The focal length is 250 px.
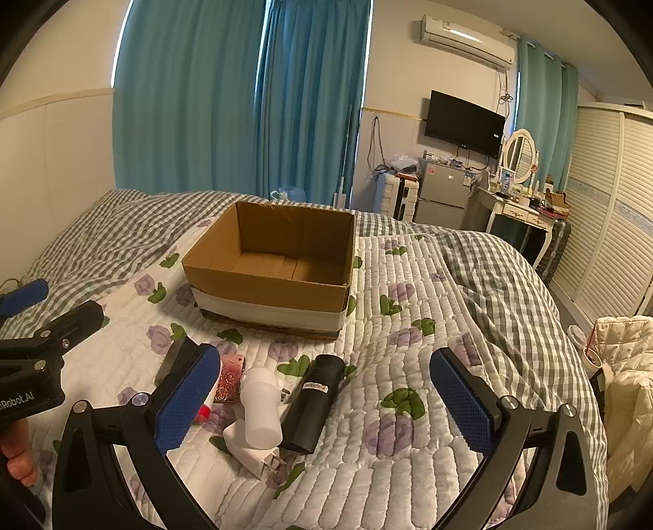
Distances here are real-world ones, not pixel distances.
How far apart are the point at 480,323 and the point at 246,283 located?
0.952 feet

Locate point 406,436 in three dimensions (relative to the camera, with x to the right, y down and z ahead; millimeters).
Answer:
(60, 122, 154)

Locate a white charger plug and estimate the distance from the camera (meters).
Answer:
(253,453), 0.171 meters

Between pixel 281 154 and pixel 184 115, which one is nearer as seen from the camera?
pixel 184 115

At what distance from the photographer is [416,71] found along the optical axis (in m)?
1.523

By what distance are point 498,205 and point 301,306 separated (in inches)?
76.16

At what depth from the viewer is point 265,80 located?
1.739m

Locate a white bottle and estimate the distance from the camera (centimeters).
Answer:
(260,407), 20.3 centimeters

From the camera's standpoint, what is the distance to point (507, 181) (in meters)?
1.565

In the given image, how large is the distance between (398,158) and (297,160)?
3.096 ft

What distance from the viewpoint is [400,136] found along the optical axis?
1.865m

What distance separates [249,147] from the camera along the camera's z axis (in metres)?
1.960

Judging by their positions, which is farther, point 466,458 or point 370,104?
point 370,104

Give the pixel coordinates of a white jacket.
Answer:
(625, 391)

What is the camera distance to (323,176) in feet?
7.297

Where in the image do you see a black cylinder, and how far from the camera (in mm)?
[314,401], 240 mm

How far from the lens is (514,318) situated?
269mm

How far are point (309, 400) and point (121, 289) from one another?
307mm

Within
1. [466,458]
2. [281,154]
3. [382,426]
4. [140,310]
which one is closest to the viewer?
[466,458]

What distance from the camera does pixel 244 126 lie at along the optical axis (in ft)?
5.810

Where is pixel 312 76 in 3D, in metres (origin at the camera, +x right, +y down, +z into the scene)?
(-0.121, -1.769, 1.742)
